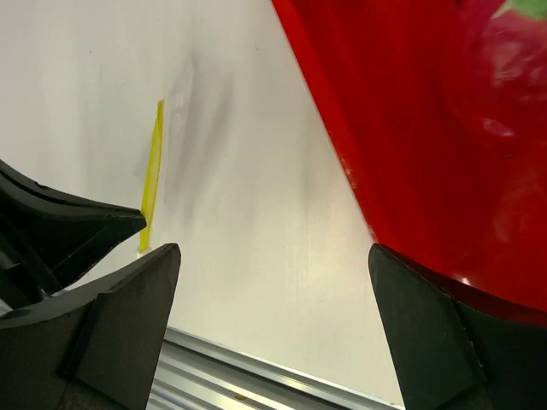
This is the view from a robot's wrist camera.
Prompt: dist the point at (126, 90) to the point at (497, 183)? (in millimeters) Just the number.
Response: 395

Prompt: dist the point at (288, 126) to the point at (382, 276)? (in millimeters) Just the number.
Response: 204

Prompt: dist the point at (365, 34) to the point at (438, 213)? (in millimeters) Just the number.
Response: 150

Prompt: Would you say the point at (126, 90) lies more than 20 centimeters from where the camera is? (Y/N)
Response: Y

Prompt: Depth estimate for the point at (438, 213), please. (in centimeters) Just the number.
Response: 25.4

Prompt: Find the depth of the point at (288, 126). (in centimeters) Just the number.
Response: 30.6

